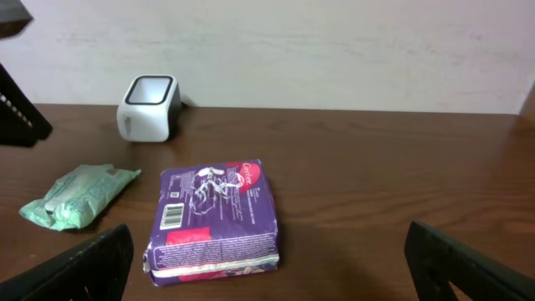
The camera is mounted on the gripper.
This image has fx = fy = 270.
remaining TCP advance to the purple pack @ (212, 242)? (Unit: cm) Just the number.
9.8
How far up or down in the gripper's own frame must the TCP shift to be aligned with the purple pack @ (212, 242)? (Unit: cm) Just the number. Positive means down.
8.9
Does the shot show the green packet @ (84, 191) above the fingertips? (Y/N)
Y
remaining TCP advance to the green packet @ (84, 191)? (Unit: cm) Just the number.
19.2
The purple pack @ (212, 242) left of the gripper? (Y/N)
Y
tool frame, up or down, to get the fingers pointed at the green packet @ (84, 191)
down
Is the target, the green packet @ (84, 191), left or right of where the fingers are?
left
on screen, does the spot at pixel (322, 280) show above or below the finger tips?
below
